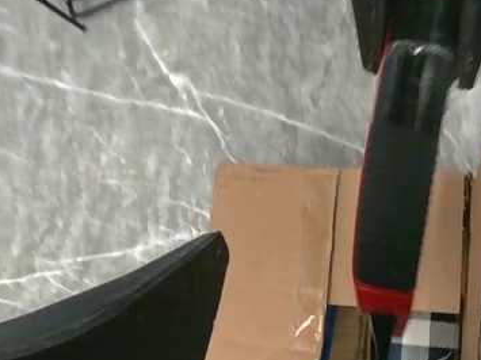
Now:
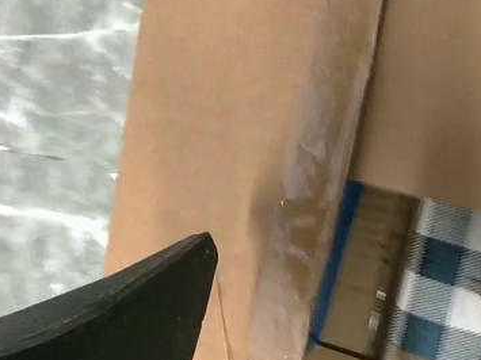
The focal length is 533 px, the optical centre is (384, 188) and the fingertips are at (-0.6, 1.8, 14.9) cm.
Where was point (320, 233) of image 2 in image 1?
[315, 335]
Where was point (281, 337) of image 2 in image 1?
out of view
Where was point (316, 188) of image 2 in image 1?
[310, 311]
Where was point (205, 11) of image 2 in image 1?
[244, 229]
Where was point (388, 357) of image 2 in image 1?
out of view
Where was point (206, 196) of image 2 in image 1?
[249, 326]
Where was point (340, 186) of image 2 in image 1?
[323, 307]
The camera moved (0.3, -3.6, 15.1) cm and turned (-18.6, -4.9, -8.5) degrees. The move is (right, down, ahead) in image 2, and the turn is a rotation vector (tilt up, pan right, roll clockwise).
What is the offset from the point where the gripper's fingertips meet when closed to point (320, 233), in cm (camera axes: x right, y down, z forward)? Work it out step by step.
In image 1: (315, 335)
Lens distortion: small
Corrected for the turn = (315, 335) rotated by (18.6, 4.9, 8.5) degrees = (355, 151)
Disparity in y = 151 − 233 = -82 px
Pixels from centre = 151 − 188 = -37 px
Depth = (focal length × move down − pixels from centre × move ahead) / disparity = (533 × (-3.6) − (-37) × 15.1) / (-82) = (-1918.8 − (-558.7)) / (-82) = -1360.1 / (-82) = 16.6 cm
Right of the camera = (x − centre x) × depth / focal length = (320 − 384) × 16.6 / 533 = -2.0 cm
Down from the camera = (y − centre y) × depth / focal length = (233 − 188) × 16.6 / 533 = 1.4 cm
From the fingertips = (right, down, depth) − fingertips = (-2.0, 1.4, 16.6) − (-0.6, 1.8, 14.9) = (-1.4, -0.4, 1.7) cm
Between the fingers? maybe
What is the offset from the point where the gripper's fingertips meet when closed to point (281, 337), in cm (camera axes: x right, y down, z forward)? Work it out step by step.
In image 1: out of view, so can't triangulate
Depth ≈ 16.9 cm
Right of the camera = (x − centre x) × depth / focal length = (281 − 384) × 16.9 / 533 = -3.3 cm
Down from the camera = (y − centre y) × depth / focal length = (337 − 188) × 16.9 / 533 = 4.7 cm
From the fingertips = (right, down, depth) − fingertips = (-3.3, 4.7, 16.9) − (-0.6, 1.8, 14.9) = (-2.7, 2.9, 2.0) cm
Between the fingers? no
